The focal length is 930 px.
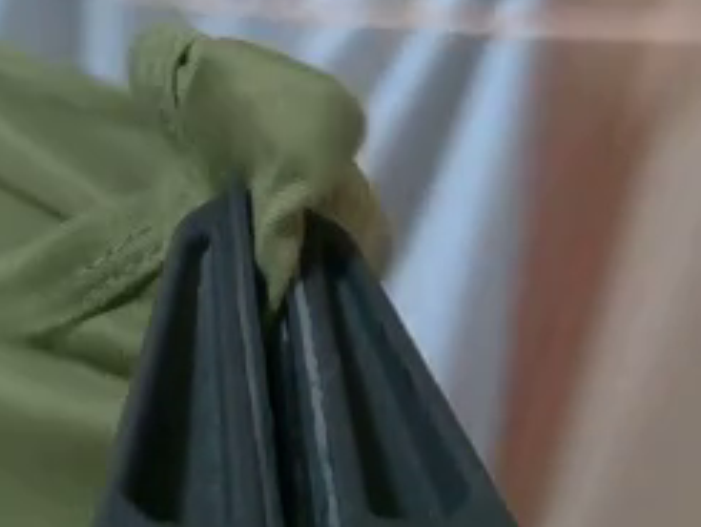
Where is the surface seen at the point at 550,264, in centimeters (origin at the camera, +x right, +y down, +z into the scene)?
(15.7, 0.2, 77.8)

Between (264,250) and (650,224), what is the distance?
644mm

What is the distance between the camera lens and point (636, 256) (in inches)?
28.69

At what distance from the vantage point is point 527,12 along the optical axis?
0.54 meters

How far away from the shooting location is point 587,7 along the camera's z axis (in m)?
0.70

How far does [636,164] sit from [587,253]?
8.1 centimetres

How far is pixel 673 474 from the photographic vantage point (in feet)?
2.58

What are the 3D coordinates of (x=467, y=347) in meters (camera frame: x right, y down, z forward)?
(0.074, 0.055, 0.623)

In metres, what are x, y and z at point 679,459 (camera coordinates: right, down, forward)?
(0.255, 0.155, 0.779)

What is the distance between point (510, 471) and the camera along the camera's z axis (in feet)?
2.85

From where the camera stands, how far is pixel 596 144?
2.377 feet

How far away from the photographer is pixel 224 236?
0.371 feet

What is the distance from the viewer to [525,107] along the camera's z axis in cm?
56.4

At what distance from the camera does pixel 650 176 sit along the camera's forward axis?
0.70 meters

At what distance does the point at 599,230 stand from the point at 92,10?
1.413 feet
